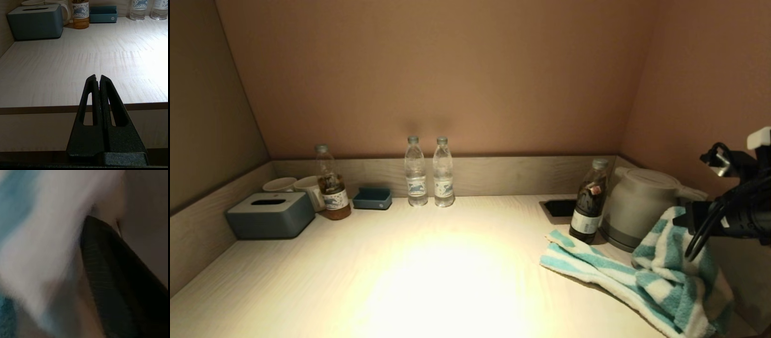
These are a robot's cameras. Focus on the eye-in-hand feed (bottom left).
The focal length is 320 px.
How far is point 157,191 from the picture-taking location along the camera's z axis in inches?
10.03

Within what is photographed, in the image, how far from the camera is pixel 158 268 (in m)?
0.28

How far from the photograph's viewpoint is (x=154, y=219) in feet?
0.89

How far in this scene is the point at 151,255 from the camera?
11.34 inches

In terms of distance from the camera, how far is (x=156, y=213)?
0.868 feet

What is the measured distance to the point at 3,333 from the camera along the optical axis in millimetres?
193

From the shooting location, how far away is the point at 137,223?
0.29 meters

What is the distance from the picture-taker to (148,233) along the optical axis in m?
0.28
